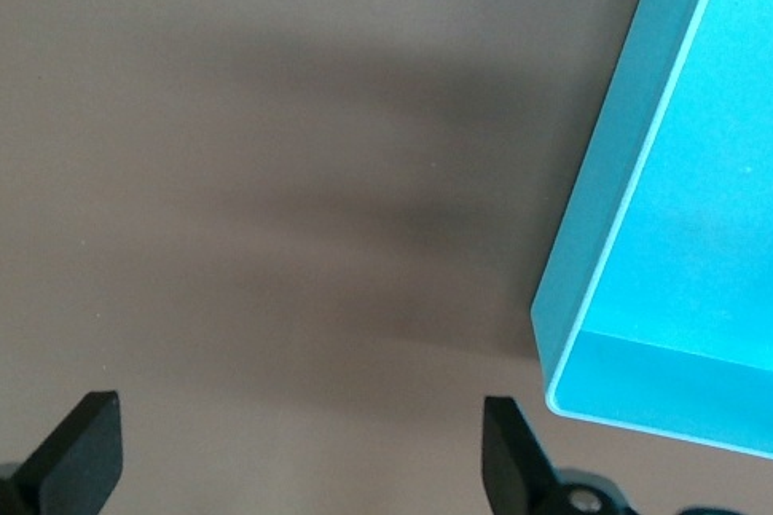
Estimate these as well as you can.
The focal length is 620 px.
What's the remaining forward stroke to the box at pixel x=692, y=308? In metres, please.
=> 0.300 m
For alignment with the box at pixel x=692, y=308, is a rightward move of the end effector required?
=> yep
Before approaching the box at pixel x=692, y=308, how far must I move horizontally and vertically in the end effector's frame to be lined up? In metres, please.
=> right: 0.279 m / down: 0.069 m
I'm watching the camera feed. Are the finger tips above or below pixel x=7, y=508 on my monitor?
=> above
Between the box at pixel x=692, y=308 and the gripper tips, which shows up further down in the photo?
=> the gripper tips
